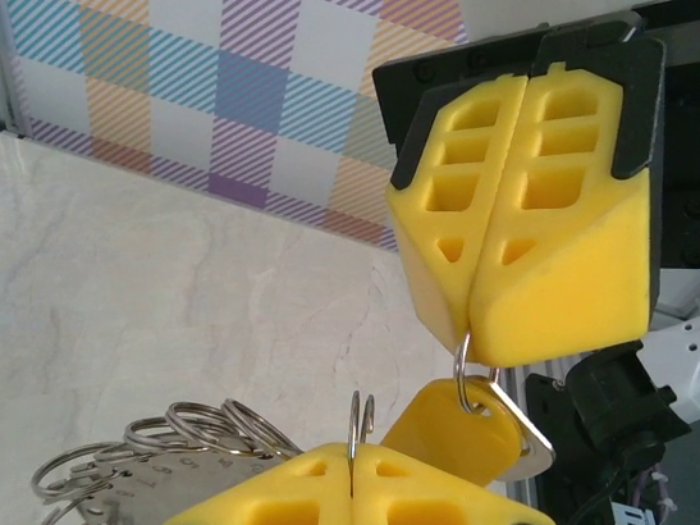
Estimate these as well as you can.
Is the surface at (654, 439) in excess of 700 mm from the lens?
no
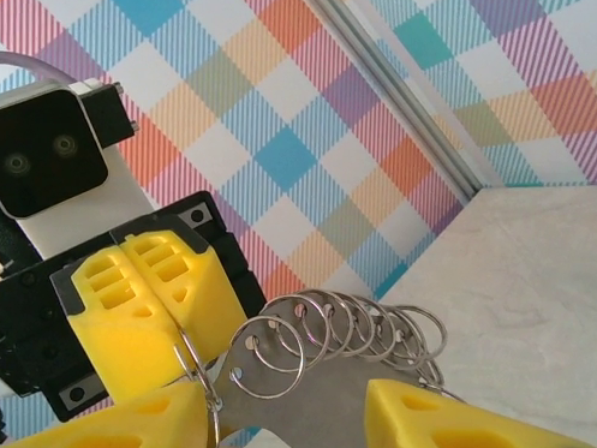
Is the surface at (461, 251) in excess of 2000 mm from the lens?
no
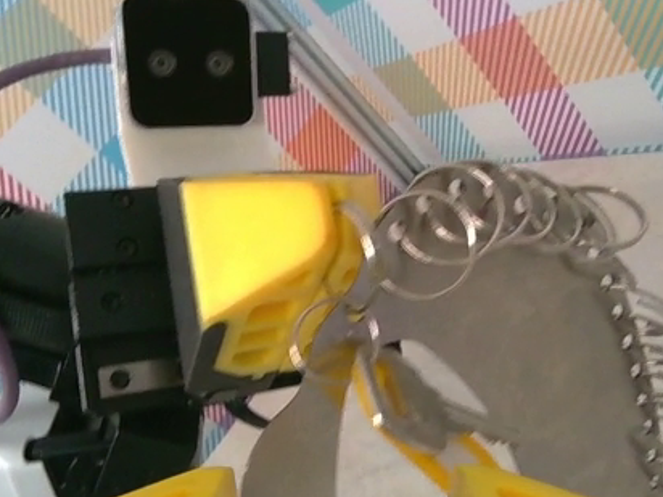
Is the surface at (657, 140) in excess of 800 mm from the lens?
no
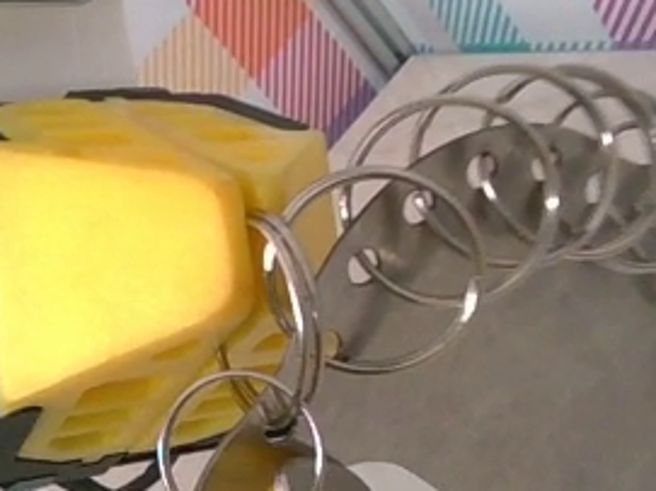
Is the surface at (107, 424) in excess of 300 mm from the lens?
no
